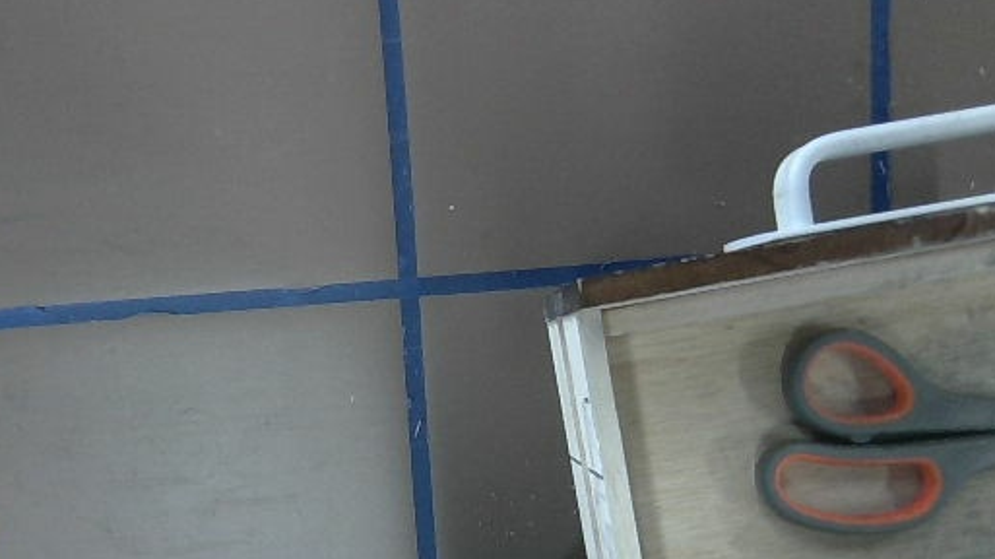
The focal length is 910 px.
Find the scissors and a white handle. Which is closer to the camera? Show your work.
Scissors: pixel (918, 437), depth: about 34.8 cm
White handle: pixel (794, 204), depth: about 30.9 cm
Comparison: 30.9 < 34.8
Closer: white handle
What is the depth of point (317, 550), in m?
0.483
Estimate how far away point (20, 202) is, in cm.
45.9
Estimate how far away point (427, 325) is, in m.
0.466
